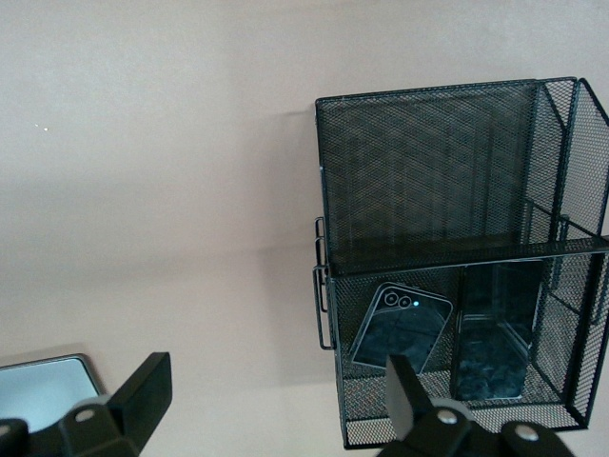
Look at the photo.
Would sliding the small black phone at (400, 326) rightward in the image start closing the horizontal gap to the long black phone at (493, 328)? Yes.
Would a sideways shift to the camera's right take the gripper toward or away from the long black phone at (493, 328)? Toward.
